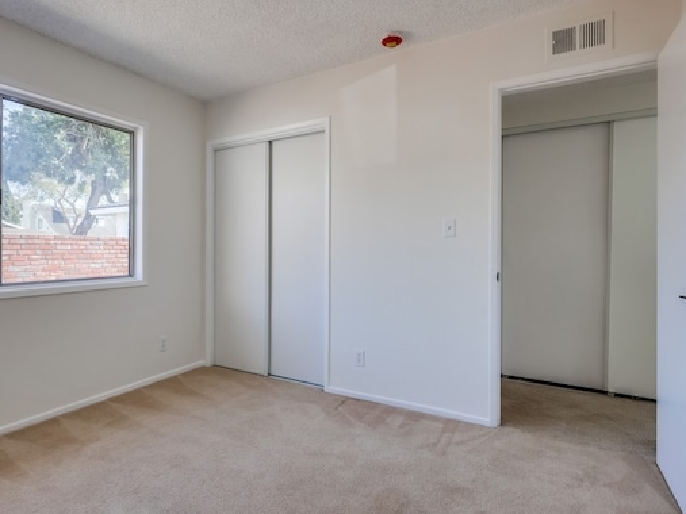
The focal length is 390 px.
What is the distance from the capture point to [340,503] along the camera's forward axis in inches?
69.0

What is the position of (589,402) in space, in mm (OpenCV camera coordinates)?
(1780, 1058, 3034)

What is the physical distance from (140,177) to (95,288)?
0.96 metres

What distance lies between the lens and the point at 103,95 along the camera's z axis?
279 centimetres

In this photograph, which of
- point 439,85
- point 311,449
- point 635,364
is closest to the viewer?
point 311,449

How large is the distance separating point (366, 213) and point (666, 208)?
1.66 metres

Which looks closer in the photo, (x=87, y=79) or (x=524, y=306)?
(x=87, y=79)

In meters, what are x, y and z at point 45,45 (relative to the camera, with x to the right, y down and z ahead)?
(-1.96, -1.39, 2.42)

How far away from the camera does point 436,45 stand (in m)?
2.65

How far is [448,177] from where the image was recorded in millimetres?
2643

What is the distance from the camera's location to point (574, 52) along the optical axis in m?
2.33

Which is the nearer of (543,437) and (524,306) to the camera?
(543,437)

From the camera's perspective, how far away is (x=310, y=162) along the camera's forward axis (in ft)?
10.7

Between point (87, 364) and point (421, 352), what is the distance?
2.38 meters

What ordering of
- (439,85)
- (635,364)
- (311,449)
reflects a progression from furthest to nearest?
1. (635,364)
2. (439,85)
3. (311,449)

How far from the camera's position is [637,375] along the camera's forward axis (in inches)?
124

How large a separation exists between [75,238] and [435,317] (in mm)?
2627

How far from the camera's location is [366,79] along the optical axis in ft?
9.53

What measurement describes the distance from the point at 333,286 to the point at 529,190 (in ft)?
6.27

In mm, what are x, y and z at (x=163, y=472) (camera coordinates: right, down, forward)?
(-911, 1085, 1933)

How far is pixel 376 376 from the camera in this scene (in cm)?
293

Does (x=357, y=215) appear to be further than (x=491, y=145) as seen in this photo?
Yes

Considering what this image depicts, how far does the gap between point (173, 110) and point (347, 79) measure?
1.58m
